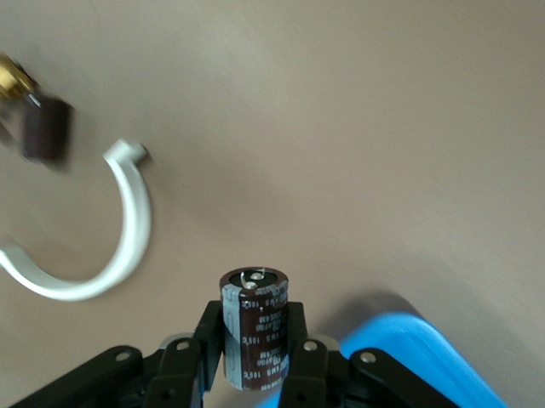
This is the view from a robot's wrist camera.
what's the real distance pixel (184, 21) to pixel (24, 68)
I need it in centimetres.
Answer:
17.1
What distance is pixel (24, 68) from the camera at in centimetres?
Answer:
32.1
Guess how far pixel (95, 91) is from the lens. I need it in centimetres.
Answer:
31.1
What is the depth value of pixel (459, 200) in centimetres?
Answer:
26.5
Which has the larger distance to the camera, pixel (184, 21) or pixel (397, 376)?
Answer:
pixel (184, 21)
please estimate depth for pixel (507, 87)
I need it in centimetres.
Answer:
25.2
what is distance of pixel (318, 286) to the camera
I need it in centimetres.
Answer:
29.1
